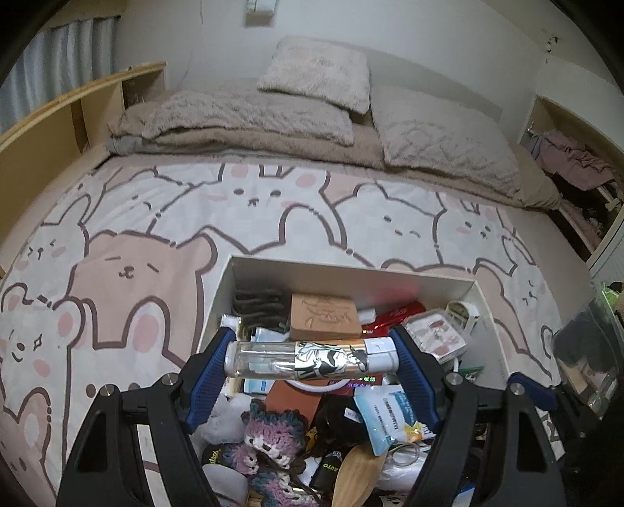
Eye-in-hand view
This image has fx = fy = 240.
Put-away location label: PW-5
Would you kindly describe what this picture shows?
A gripper holds a clear tube above a white box of assorted small items, with a bed with a cartoon-animal sheet and fluffy pillows behind it.
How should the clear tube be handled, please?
Grip gently and keep it level.
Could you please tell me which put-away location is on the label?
The put-away location on the label is PW-5.
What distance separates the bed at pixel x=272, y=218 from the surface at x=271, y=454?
407 millimetres
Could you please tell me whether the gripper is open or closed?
The gripper is closed around a clear cylindrical container.
